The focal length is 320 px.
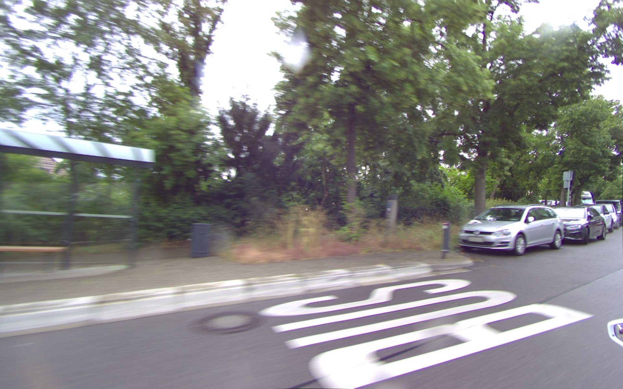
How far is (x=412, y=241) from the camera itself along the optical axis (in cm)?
976

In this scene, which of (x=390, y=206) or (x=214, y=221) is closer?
(x=214, y=221)

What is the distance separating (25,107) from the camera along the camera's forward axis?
9054mm

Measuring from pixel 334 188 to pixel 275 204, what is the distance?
6088mm

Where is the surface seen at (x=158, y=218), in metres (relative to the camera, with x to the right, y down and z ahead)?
(-4.86, 0.63, 9.98)

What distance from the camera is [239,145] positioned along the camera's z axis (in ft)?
39.1

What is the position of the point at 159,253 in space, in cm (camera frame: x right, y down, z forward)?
(-479, 168, 992)

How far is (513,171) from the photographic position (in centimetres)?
3478

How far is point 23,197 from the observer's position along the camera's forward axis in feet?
30.6

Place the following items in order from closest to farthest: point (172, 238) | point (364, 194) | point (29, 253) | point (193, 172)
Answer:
point (29, 253), point (172, 238), point (193, 172), point (364, 194)

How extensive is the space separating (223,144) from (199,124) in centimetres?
104

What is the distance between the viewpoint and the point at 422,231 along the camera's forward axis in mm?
10785

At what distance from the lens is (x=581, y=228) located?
477 inches

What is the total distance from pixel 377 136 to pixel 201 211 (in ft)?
20.9

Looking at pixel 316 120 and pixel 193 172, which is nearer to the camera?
pixel 316 120

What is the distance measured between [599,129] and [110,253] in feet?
104

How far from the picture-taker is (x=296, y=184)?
19.2 m

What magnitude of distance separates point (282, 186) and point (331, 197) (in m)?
5.91

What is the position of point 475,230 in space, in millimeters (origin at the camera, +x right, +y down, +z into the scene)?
(4879, 973, 9636)

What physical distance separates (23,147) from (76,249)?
11.4ft

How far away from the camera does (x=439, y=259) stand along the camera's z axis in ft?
24.2

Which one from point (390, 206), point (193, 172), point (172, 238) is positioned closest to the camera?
point (172, 238)

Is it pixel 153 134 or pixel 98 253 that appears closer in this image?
pixel 98 253
